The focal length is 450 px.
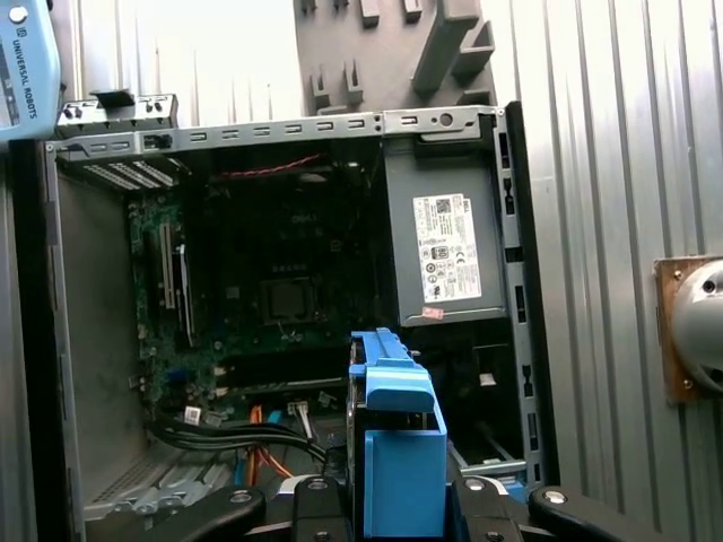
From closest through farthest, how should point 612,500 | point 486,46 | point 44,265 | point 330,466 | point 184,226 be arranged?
point 330,466 < point 44,265 < point 184,226 < point 486,46 < point 612,500

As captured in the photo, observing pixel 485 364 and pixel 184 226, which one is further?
pixel 184 226

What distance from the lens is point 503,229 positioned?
322 mm

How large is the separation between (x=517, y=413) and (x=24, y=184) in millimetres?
381

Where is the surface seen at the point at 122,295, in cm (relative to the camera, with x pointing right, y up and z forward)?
(-23.4, -1.8, 43.4)

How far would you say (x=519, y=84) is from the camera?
19.66 inches

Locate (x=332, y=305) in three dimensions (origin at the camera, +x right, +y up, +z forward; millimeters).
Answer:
(-30, -29, 461)

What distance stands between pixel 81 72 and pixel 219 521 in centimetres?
54.5

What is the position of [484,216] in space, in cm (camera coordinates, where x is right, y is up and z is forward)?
(9.0, 4.5, 33.0)

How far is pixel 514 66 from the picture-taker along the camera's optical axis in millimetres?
500

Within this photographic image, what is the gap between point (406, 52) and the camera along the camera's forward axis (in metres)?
0.485

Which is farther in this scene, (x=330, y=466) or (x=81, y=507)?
(x=81, y=507)

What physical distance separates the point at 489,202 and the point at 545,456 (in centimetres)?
18.7

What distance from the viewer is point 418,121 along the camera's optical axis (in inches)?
12.43

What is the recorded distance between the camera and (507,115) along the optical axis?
0.322m

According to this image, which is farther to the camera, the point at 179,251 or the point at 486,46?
the point at 486,46

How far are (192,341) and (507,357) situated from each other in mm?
262

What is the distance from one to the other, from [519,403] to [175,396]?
12.91 inches

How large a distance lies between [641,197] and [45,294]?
1.890 feet

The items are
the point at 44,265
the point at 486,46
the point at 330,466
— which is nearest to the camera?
the point at 330,466

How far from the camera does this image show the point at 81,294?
0.365 m

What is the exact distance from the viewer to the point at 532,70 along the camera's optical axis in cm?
50.1

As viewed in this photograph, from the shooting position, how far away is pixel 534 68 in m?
0.501
